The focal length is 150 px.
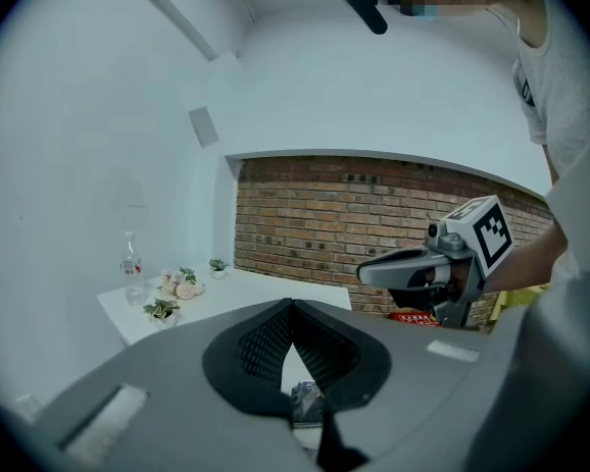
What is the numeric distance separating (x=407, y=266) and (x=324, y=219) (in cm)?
73.1

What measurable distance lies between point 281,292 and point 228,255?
0.524 m

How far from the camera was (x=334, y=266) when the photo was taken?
0.871 metres

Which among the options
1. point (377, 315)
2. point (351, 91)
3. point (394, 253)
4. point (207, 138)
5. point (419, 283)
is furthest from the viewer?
point (377, 315)

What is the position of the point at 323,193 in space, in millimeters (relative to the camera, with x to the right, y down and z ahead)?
(161, -244, 847)

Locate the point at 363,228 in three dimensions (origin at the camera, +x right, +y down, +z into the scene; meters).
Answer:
(0.384, -0.037, 0.818)

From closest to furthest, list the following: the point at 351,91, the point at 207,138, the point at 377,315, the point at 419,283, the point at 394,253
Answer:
the point at 419,283 < the point at 394,253 < the point at 351,91 < the point at 207,138 < the point at 377,315

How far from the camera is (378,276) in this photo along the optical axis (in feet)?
0.530

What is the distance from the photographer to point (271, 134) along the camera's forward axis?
2.381ft

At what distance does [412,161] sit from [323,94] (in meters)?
0.609

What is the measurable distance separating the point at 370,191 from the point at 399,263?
0.759 m

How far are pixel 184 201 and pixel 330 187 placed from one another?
2.689 ft

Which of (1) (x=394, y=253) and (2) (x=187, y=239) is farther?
(2) (x=187, y=239)

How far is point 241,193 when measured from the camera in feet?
3.117

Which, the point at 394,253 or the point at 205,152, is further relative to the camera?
the point at 205,152

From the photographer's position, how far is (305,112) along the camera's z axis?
67.2cm

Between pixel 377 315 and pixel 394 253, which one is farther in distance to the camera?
pixel 377 315

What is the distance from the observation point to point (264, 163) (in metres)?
0.900

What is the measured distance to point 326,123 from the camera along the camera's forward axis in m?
0.660

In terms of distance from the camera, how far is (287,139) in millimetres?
712

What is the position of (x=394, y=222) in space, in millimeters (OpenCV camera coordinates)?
(558, -69, 778)

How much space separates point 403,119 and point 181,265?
1.424m

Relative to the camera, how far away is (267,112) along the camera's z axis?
0.714 meters
